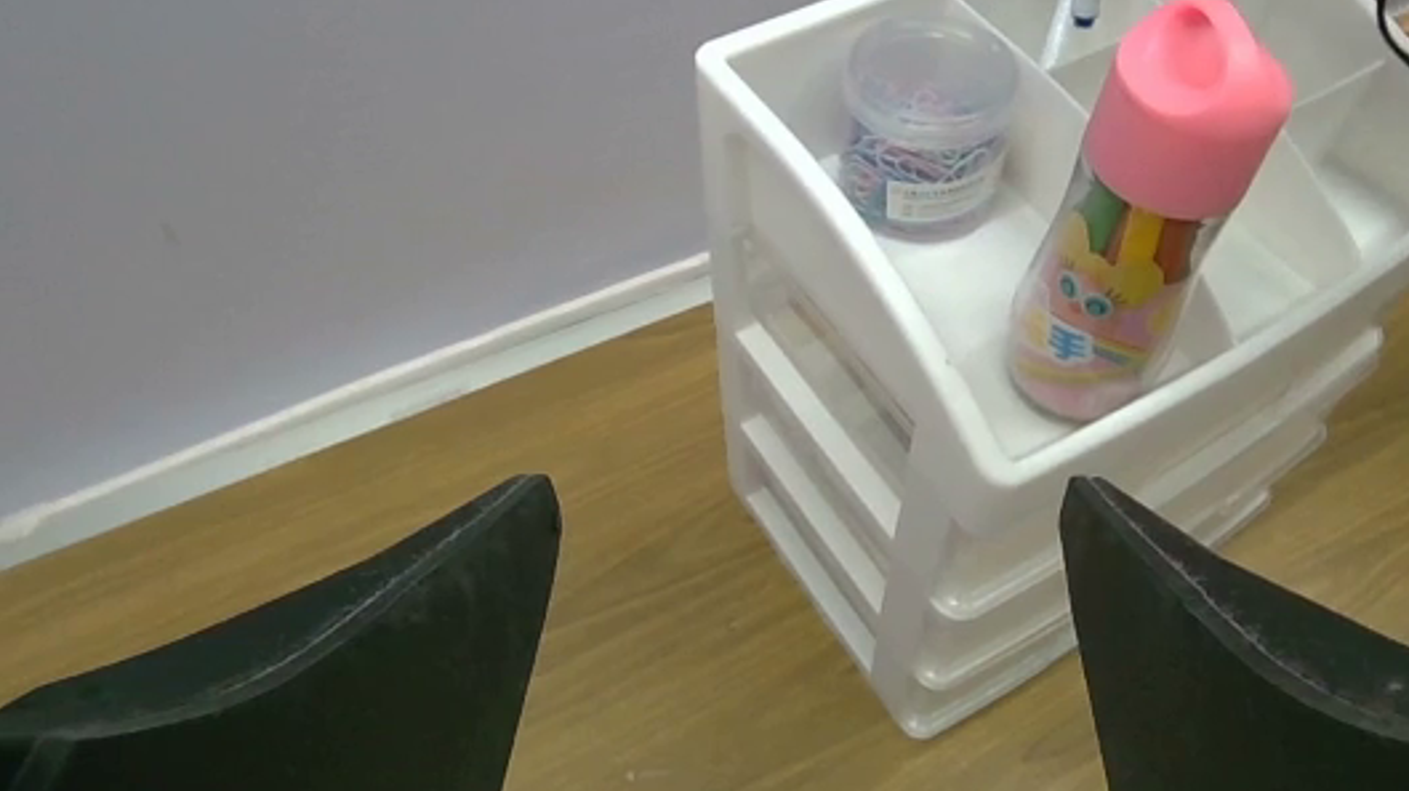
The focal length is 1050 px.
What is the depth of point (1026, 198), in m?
0.376
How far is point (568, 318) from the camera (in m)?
0.603
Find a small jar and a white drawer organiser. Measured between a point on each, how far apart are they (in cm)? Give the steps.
Small jar: at (930, 83), depth: about 34.7 cm
White drawer organiser: at (882, 475), depth: about 37.8 cm
Offset in the image plane: about 13.4 cm
Depth offset = 37.8 - 34.7 = 3.1 cm
Total distance = sqrt(offset in the image plane^2 + depth offset^2) = sqrt(13.4^2 + 3.1^2) = 13.8 cm
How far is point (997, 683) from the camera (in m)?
0.474
